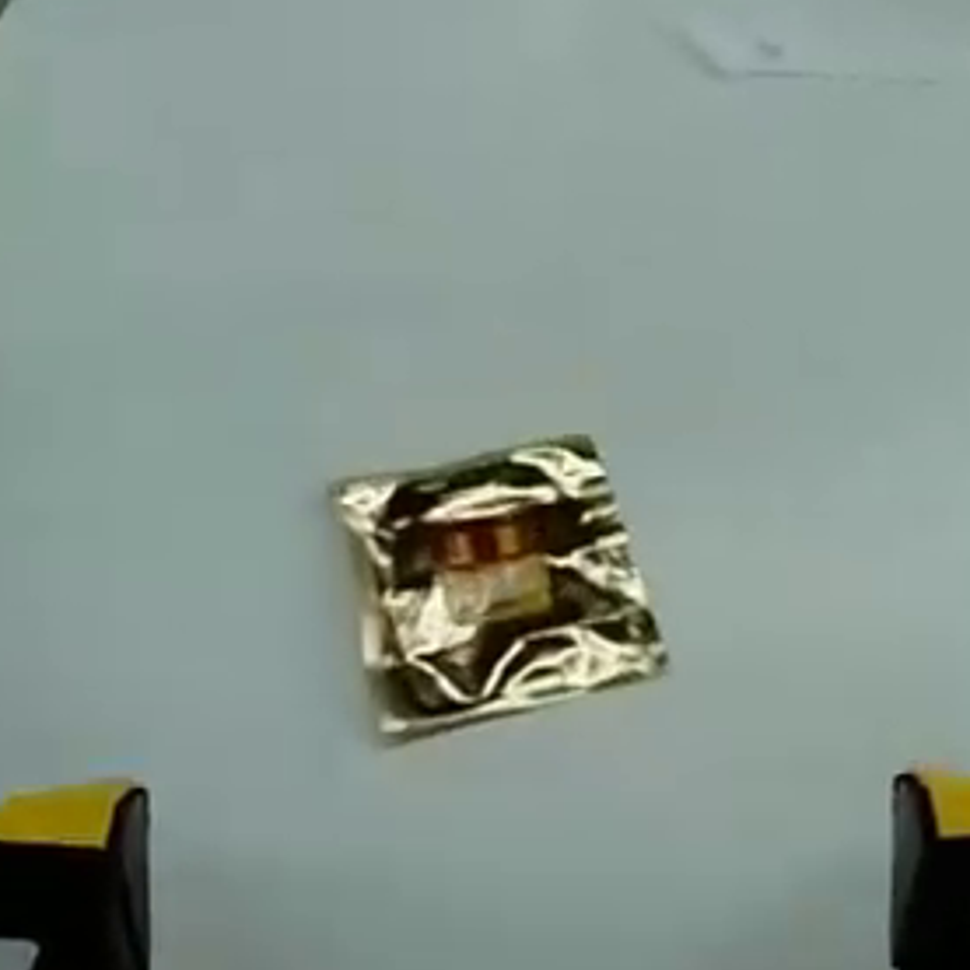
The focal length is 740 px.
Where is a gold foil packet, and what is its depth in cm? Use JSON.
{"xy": [495, 555], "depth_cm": 16.9}
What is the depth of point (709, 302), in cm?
21.6
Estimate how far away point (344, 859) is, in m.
0.129
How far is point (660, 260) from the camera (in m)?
0.227
